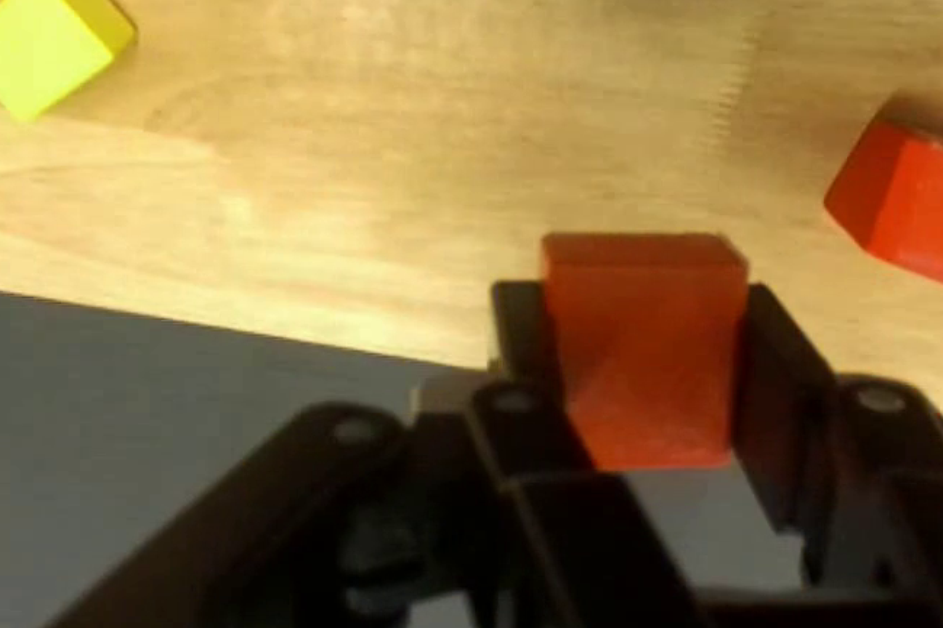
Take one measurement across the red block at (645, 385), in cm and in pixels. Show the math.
Actual size ≈ 3.5 cm
Edges: (645, 236), (645, 468)
Size in the image = 468 - 236 = 232 px
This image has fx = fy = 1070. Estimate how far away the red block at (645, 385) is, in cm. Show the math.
Depth = focal length × actual size / size in the image = 1070 × 3.5 / 232 = 16.1 cm
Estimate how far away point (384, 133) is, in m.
0.304
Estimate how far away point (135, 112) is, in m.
0.309
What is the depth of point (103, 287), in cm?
34.7
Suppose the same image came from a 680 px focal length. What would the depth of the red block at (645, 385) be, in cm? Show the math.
Depth = focal length × actual size / size in the image = 680 × 3.5 / 232 = 10.3 cm
